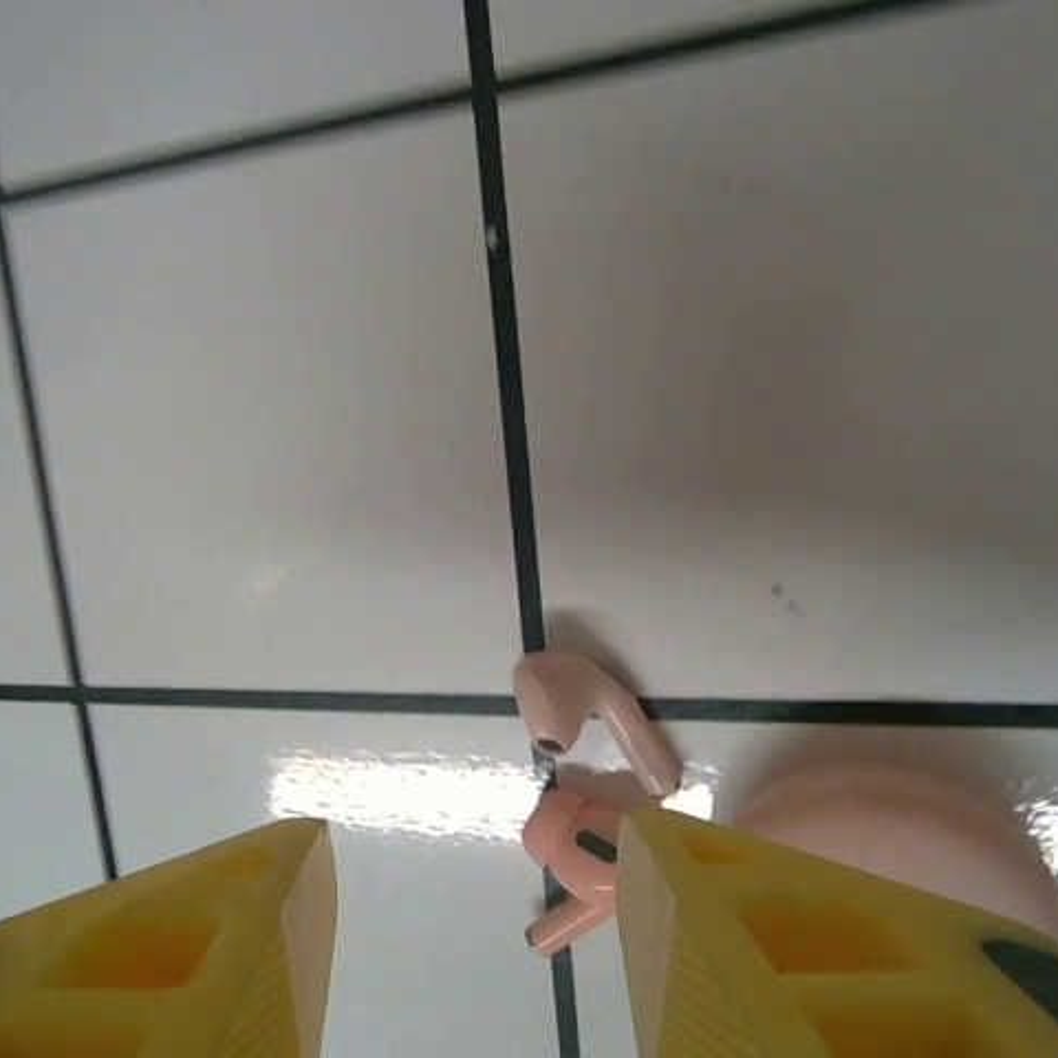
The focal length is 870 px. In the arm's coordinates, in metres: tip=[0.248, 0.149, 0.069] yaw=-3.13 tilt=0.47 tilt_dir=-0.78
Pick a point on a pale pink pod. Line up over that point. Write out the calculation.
Pale pink pod: pixel (893, 827)
Going straight down, the gripper lands at: (568, 721)
Error right in the picture ~ 0.047 m
Error up in the picture ~ -0.016 m
Picture right, in the arm's axes = (cos(yaw), sin(yaw)) = (cos(-3.13), sin(-3.13)) = (-1.000, -0.012)
Picture up, in the arm's axes = (-sin(yaw), cos(yaw)) = (0.012, -1.000)
Move = error right * picture right + error up * picture up = 0.047 * (-1.000, -0.012) + (-0.016) * (0.012, -1.000) = (-0.047, 0.015) m
Target = tip + move = (0.248, 0.149) + (-0.047, 0.015) = (0.201, 0.164) m
Length of the move = sqrt((-0.047)**2 + 0.015**2) = 0.049 m
Lined up before the move (within 0.02 m)? 0.049 >= 0.02, so no
